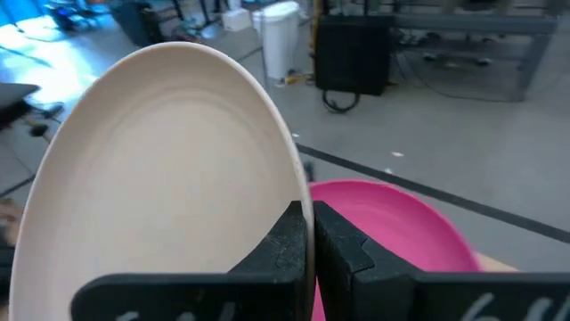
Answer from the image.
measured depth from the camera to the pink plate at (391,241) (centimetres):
25.8
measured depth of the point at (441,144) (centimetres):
183.3
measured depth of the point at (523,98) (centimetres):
208.6
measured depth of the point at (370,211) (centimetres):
27.9
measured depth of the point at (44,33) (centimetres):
499.3
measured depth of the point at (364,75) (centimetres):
230.8
